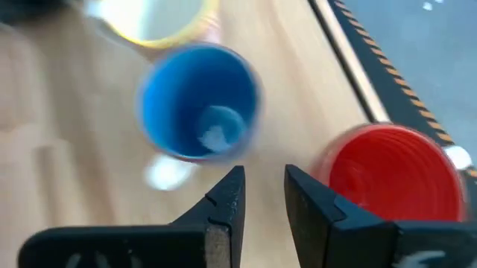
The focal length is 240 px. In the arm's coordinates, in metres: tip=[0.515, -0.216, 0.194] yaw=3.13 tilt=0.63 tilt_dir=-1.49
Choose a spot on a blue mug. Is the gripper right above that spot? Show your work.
Blue mug: pixel (199, 97)
Where the gripper would land: (262, 189)
Gap right in the image ≈ -0.062 m
Gap up in the image ≈ 0.087 m
Image right, in the arm's axes = (cos(yaw), sin(yaw)) = (cos(3.13), sin(3.13)) = (-1.000, 0.012)
Image up, in the arm's axes = (-sin(yaw), cos(yaw)) = (-0.012, -1.000)
Move = gap right · image right + gap up · image up = -0.062 · (-1.000, 0.012) + 0.087 · (-0.012, -1.000) = (0.061, -0.088) m
New position = tip + move = (0.515, -0.216) + (0.061, -0.088) = (0.576, -0.304) m
Distance to move = √(0.061² + (-0.088)²) = 0.107 m
Lined up (within 0.02 m)? 0.107 ≥ 0.02, so no
